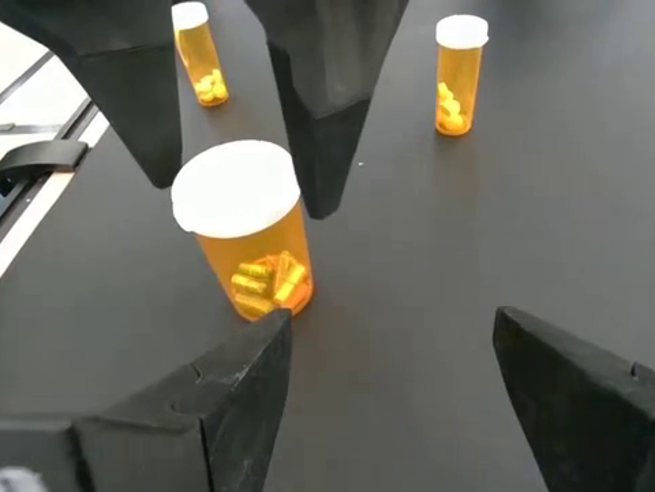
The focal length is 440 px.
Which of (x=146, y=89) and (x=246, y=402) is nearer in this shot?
(x=246, y=402)

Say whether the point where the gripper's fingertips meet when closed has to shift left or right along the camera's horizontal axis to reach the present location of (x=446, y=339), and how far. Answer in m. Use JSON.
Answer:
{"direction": "right", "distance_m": 0.033}

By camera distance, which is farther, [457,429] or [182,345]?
[182,345]

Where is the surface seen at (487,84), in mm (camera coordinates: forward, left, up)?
(300, -111, 112)

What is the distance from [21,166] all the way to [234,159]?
0.640ft

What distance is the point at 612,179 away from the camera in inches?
8.97

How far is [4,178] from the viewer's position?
28.8 centimetres

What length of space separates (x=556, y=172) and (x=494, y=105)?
0.07 m

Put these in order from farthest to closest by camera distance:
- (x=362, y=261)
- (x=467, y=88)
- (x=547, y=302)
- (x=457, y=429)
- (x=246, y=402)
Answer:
(x=467, y=88), (x=362, y=261), (x=547, y=302), (x=457, y=429), (x=246, y=402)

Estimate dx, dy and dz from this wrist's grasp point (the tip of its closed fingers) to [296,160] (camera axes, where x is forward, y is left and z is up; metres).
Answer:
(0.015, 0.024, 0.043)

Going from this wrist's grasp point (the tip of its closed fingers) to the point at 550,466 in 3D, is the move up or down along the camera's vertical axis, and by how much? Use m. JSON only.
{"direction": "down", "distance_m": 0.022}

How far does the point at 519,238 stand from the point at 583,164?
71mm

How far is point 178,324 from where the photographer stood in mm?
200

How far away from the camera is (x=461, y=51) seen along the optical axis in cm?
22.6

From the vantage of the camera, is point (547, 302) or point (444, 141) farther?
point (444, 141)

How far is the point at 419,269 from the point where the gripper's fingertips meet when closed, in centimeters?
10.0

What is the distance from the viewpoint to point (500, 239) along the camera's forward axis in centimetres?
21.0

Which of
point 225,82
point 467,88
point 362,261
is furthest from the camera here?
point 225,82

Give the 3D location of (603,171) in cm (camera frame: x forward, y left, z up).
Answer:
(23.2, -15.1, 4.1)

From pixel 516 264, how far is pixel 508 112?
12.4 cm

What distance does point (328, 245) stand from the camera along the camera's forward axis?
0.22 metres

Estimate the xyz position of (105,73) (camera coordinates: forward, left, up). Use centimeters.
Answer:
(15.6, 7.7, 6.0)

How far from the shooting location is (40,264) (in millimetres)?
234

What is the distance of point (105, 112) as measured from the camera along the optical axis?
6.23 inches

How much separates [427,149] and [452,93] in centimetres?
3.4

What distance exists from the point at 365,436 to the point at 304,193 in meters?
0.09

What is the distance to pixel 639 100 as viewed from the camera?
27.0 cm
